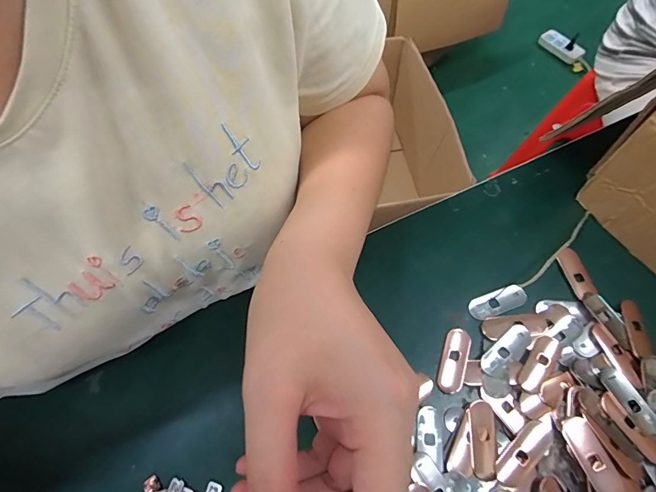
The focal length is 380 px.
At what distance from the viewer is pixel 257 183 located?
220 millimetres

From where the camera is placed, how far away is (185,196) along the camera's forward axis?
0.204m

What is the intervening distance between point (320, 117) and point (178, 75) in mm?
134

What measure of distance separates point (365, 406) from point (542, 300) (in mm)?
248

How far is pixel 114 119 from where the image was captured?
0.173 m

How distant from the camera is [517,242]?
34.2cm

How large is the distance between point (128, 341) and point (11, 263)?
0.100 meters

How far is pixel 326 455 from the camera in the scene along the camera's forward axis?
6.37 inches

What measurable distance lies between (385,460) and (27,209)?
18.8cm

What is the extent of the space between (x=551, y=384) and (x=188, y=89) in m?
0.311

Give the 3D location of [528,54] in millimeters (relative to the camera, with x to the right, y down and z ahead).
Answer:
(730, -697, 1373)

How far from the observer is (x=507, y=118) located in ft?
4.208

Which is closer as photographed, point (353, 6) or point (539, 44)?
point (353, 6)

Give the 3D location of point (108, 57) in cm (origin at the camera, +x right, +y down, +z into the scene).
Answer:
(-9.2, -7.9, 15.8)

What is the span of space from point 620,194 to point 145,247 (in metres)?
0.364

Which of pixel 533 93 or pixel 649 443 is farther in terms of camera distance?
pixel 533 93

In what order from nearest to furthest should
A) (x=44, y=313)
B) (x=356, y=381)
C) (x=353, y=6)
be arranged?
(x=356, y=381) → (x=44, y=313) → (x=353, y=6)

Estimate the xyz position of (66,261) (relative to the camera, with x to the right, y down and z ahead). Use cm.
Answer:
(-13.6, 0.8, 19.7)

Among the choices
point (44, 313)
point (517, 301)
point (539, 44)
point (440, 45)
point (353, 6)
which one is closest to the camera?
point (44, 313)

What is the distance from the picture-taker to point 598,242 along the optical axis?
34.2 centimetres

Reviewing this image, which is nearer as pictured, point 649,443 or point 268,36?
point 268,36

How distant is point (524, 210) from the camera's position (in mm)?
355

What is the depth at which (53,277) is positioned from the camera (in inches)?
7.74
